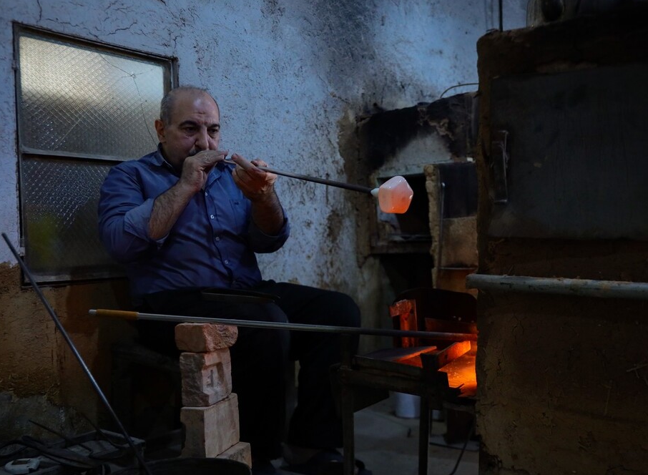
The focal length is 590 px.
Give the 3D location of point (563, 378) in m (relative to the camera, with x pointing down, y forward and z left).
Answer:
(0.38, 1.60, -0.65)

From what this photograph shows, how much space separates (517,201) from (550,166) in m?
0.13

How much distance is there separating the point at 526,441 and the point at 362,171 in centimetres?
279

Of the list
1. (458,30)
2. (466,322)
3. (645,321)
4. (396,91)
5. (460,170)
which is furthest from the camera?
(458,30)

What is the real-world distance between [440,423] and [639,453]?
2.06m

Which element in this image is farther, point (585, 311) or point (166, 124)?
point (166, 124)

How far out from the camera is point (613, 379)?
153 centimetres

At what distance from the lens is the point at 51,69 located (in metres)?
2.60

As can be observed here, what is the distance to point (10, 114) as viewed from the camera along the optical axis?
2.43 metres

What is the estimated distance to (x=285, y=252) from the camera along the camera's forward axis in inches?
144

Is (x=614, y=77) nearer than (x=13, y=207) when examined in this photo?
Yes

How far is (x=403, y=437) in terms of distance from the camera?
3197 millimetres

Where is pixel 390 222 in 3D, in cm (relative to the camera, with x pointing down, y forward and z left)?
(-11, 421, -48)

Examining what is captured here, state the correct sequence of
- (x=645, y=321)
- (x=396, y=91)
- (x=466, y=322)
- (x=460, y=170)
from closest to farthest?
1. (x=645, y=321)
2. (x=466, y=322)
3. (x=460, y=170)
4. (x=396, y=91)

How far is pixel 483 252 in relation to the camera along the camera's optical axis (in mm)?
1718

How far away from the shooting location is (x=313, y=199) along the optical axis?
3912 mm

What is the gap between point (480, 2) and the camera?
5757 millimetres

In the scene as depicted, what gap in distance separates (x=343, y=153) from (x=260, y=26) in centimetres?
105

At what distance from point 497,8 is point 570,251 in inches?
202

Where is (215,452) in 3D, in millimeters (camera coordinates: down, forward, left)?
(796, 2171, 401)

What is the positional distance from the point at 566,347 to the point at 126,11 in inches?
95.9

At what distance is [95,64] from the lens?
2.76 meters

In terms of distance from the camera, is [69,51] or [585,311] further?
[69,51]
